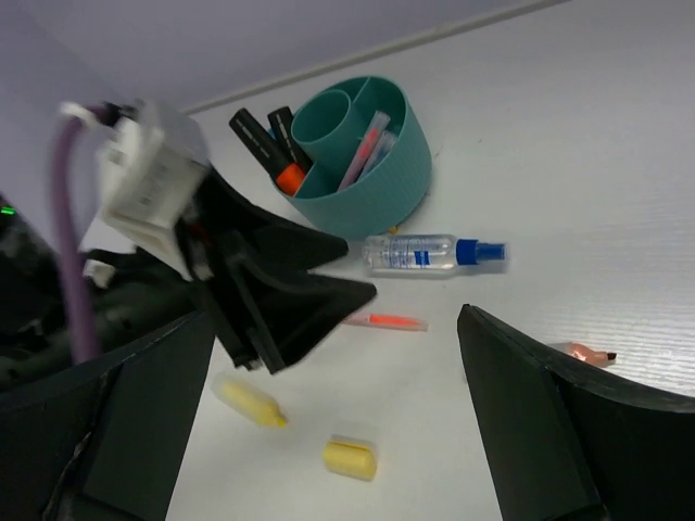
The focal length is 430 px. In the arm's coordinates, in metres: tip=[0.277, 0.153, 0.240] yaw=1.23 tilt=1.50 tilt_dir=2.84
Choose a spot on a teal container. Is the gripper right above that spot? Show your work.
Teal container: pixel (370, 212)
Where the gripper would land: (490, 442)
Gap right in the image ~ -0.055 m
Gap up in the image ~ 0.191 m
Image right, in the arm's axes = (cos(yaw), sin(yaw)) = (cos(1.23), sin(1.23)) = (0.334, 0.942)
Image up, in the arm's axes = (-sin(yaw), cos(yaw)) = (-0.942, 0.334)
Move = gap right * image right + gap up * image up = -0.055 * (0.334, 0.942) + 0.191 * (-0.942, 0.334) = (-0.198, 0.012) m
Target = tip + move = (0.277, 0.153) + (-0.198, 0.012) = (0.079, 0.165) m
Length of the move = sqrt((-0.198)**2 + 0.012**2) = 0.198 m
Lined up (within 0.02 m)? 0.198 >= 0.02, so no
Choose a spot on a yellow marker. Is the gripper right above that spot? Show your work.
Yellow marker: pixel (240, 395)
Where the gripper would land: (490, 442)
Gap right in the image ~ -0.225 m
Gap up in the image ~ 0.066 m
Image right, in the arm's axes = (cos(yaw), sin(yaw)) = (cos(1.23), sin(1.23)) = (0.334, 0.942)
Image up, in the arm's axes = (-sin(yaw), cos(yaw)) = (-0.942, 0.334)
Move = gap right * image right + gap up * image up = -0.225 * (0.334, 0.942) + 0.066 * (-0.942, 0.334) = (-0.137, -0.190) m
Target = tip + move = (0.277, 0.153) + (-0.137, -0.190) = (0.140, -0.037) m
Length of the move = sqrt((-0.137)**2 + (-0.190)**2) = 0.234 m
Lined up (within 0.02 m)? 0.234 >= 0.02, so no
